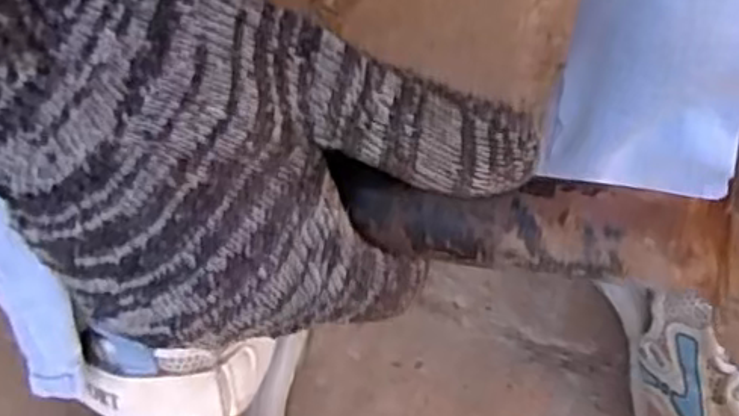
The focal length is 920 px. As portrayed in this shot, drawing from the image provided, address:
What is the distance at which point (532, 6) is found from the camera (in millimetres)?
600

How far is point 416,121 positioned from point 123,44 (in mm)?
68

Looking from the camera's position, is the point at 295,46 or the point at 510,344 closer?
the point at 295,46

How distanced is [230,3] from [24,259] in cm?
16.0

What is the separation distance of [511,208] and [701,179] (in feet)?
0.696

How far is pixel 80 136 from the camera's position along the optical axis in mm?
215

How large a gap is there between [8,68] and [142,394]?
21.0 centimetres

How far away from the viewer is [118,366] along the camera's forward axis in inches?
15.45

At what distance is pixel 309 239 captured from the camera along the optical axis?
21.7 cm

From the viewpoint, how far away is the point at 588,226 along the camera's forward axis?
213mm

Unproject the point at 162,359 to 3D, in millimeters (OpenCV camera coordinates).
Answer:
(-87, 64, 390)

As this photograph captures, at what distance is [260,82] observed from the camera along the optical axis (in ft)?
0.708

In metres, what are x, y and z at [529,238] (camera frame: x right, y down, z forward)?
(0.039, 0.007, 0.218)

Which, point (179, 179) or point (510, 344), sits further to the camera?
point (510, 344)

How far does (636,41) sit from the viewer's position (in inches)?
12.35

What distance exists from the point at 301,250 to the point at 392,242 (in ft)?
0.095

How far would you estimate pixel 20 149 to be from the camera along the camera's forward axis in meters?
0.223

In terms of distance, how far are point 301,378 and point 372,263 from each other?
269 mm

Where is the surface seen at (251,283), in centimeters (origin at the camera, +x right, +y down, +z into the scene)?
(-2.7, 1.8, 21.5)

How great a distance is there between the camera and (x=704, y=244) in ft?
0.658
